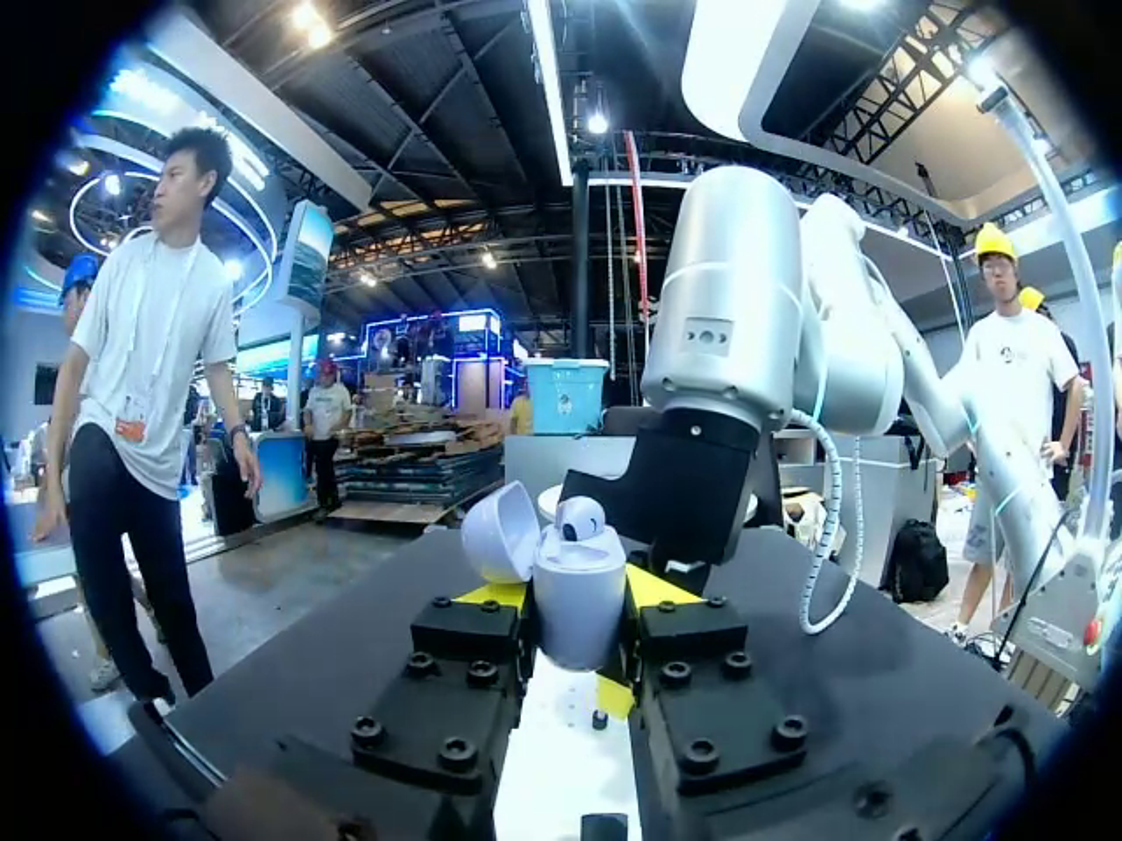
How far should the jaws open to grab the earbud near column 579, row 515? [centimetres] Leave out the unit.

1.3

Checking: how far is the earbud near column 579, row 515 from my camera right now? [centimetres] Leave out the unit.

10.1

